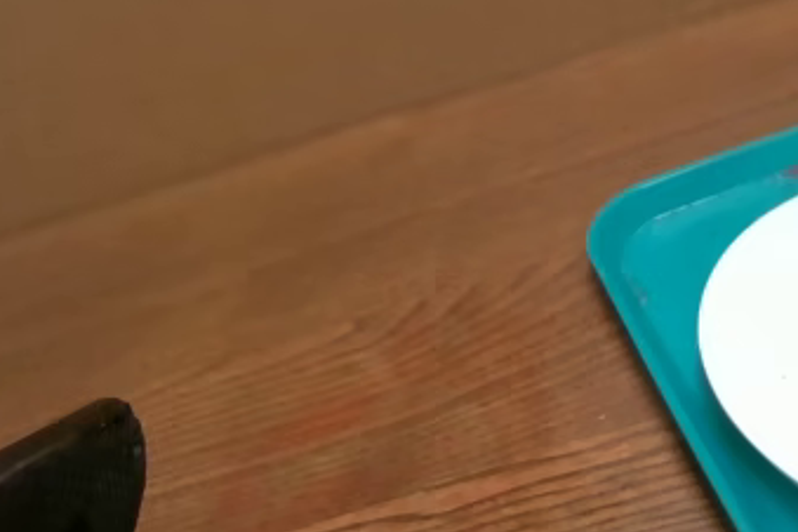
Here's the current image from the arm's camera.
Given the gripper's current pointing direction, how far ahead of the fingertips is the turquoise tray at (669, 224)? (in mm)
About 273 mm
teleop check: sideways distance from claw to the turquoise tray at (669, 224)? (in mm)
80 mm to the right
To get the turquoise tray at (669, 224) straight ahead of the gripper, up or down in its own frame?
Down
